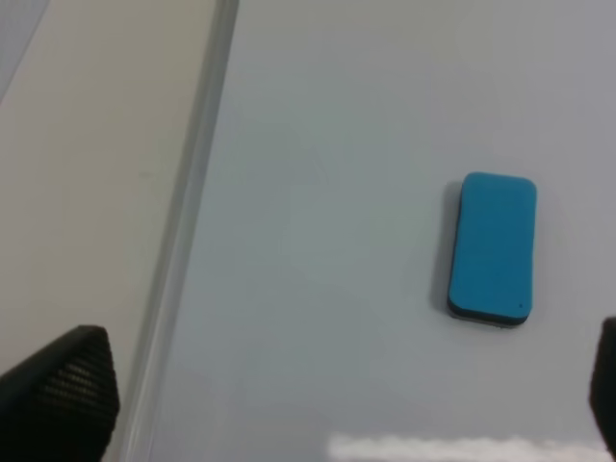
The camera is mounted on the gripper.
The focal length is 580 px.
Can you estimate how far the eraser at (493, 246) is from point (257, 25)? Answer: Around 27.5 cm.
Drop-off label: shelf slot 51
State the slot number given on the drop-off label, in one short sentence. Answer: The drop-off label gives slot 51.
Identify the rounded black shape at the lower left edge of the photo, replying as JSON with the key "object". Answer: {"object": "gripper finger"}
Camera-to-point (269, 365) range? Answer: Approximately 39.1 cm.
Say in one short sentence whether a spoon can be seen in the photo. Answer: No, there is no spoon in the photo.
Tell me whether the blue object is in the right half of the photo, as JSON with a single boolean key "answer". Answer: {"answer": true}
